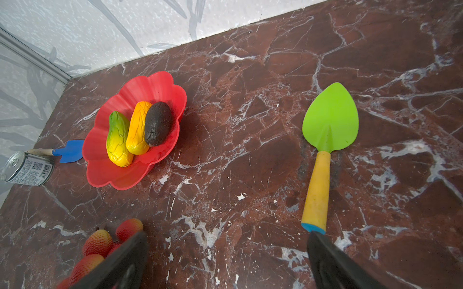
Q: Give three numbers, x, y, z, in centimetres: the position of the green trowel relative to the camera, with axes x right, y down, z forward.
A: (16.0, -2.9, 24.8)
